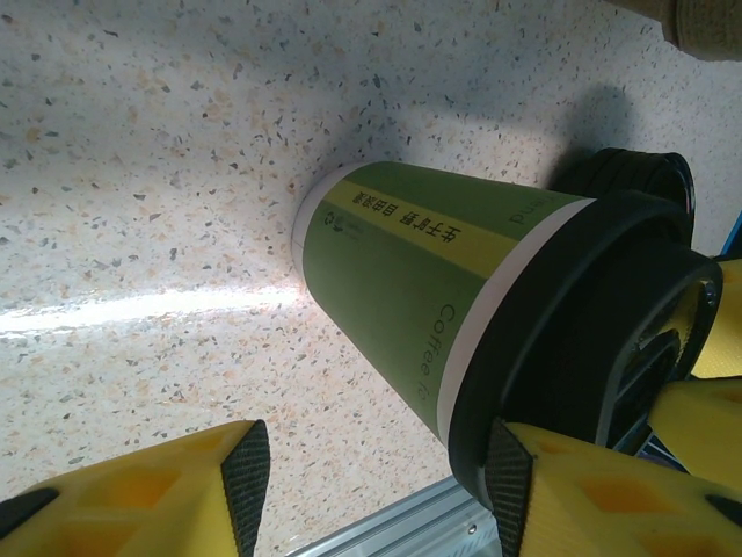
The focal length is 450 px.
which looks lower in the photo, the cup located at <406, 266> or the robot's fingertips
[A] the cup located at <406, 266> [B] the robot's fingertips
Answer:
[B] the robot's fingertips
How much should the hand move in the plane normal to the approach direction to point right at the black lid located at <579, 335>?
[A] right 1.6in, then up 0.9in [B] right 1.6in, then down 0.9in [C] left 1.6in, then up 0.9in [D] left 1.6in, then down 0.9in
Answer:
[A] right 1.6in, then up 0.9in
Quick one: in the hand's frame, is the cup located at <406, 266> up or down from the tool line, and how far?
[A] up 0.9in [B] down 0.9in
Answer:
[A] up 0.9in
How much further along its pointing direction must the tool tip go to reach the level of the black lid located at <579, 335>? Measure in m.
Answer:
0.007m
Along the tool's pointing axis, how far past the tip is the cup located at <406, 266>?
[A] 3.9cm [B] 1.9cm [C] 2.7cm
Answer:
[A] 3.9cm
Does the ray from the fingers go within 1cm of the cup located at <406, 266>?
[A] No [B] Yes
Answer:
[A] No
